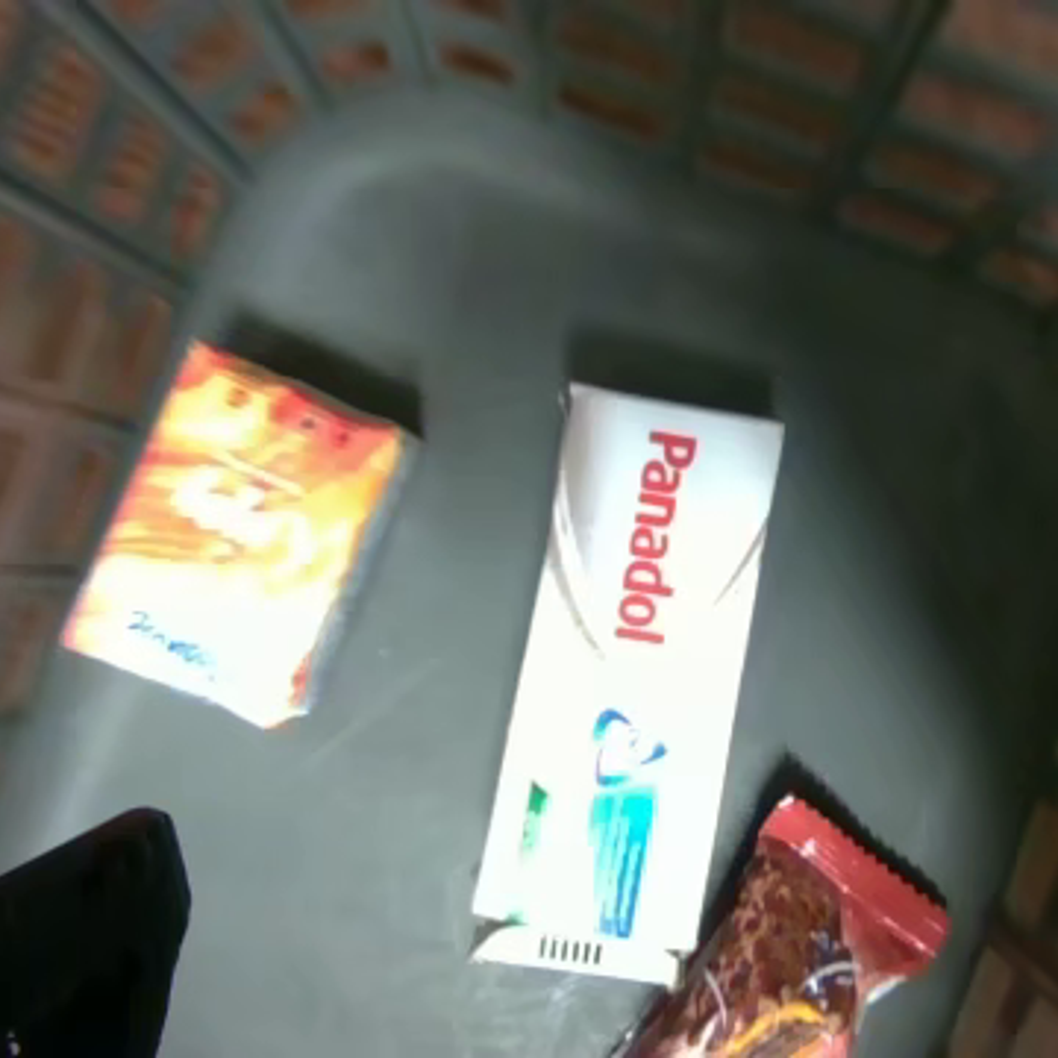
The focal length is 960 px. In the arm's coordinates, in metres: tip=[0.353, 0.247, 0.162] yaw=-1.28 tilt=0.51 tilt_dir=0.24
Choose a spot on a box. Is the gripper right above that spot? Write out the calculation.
Box: at (603, 818)
Going straight down, the gripper lands at: (627, 706)
Gap right in the picture ≈ -0.005 m
Gap up in the picture ≈ -0.027 m
Picture right, in the arm's axes = (cos(yaw), sin(yaw)) = (cos(-1.28), sin(-1.28)) = (0.287, -0.958)
Picture up, in the arm's axes = (-sin(yaw), cos(yaw)) = (0.958, 0.287)
Move = gap right × picture right + gap up × picture up = -0.005 × (0.287, -0.958) + (-0.027) × (0.958, 0.287) = (-0.027, -0.003) m
Target = tip + move = (0.353, 0.247) + (-0.027, -0.003) = (0.326, 0.244) m
Length of the move = √((-0.027)² + (-0.003)²) = 0.027 m
Lined up (within 0.02 m)? 0.027 ≥ 0.02, so no
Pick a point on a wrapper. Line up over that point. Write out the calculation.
Wrapper: at (833, 930)
Going straight down, the gripper lands at: (627, 706)
Gap right in the picture ≈ 0.048 m
Gap up in the picture ≈ -0.051 m
Picture right, in the arm's axes = (cos(yaw), sin(yaw)) = (cos(-1.28), sin(-1.28)) = (0.287, -0.958)
Picture up, in the arm's axes = (-sin(yaw), cos(yaw)) = (0.958, 0.287)
Move = gap right × picture right + gap up × picture up = 0.048 × (0.287, -0.958) + (-0.051) × (0.958, 0.287) = (-0.035, -0.061) m
Target = tip + move = (0.353, 0.247) + (-0.035, -0.061) = (0.318, 0.186) m
Length of the move = √((-0.035)² + (-0.061)²) = 0.070 m
Lined up already (within 0.02 m)? 0.070 ≥ 0.02, so no
